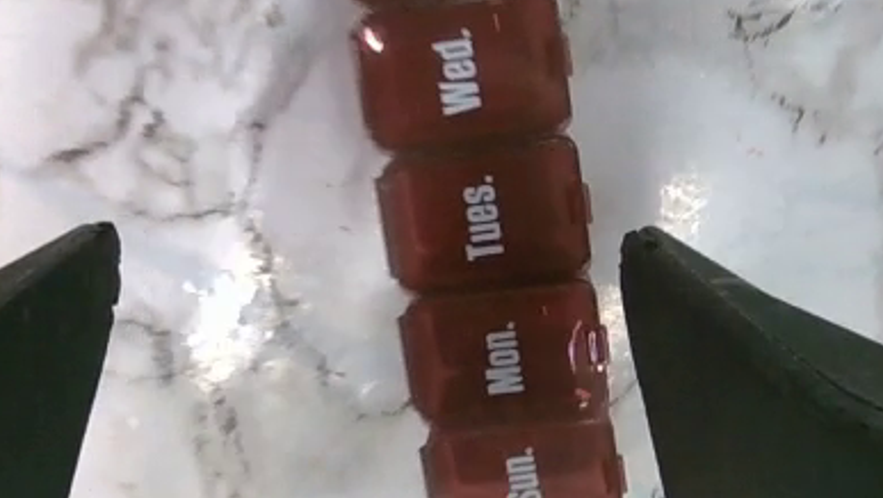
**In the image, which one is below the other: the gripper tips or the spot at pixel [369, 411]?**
the spot at pixel [369, 411]

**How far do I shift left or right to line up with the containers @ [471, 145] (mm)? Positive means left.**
-19

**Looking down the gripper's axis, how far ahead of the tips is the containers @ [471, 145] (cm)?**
3

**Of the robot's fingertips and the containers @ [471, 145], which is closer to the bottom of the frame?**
the robot's fingertips

